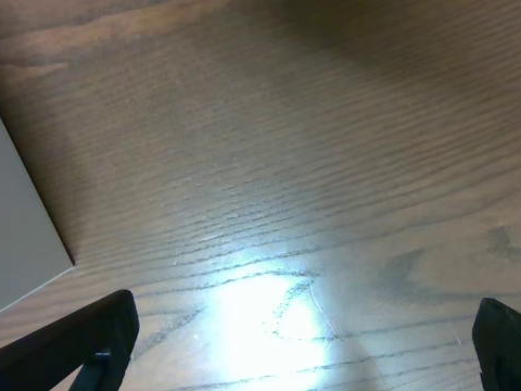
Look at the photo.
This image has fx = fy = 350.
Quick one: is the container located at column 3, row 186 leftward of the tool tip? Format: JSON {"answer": true}
